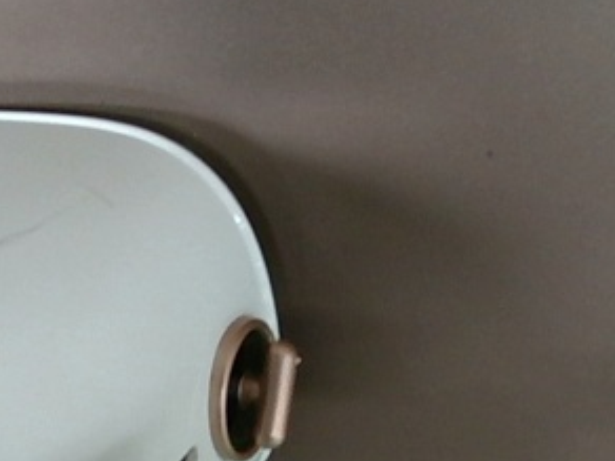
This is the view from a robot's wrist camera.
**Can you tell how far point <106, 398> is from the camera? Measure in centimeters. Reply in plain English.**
Seen from the camera, point <106, 398> lies at a depth of 16.4 centimeters.

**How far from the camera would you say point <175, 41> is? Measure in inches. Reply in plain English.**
From the viewpoint of this photo, point <175, 41> is 9.0 inches away.

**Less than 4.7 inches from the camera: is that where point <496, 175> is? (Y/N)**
N

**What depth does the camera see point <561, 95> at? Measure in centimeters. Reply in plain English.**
Point <561, 95> has a depth from the camera of 20.3 centimeters.

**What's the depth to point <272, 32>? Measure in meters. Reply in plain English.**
Relative to the camera, point <272, 32> sits at a depth of 0.219 meters.

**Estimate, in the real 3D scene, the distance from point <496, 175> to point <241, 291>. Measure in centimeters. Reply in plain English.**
A string stretched from point <496, 175> to point <241, 291> would measure 7.3 centimeters.

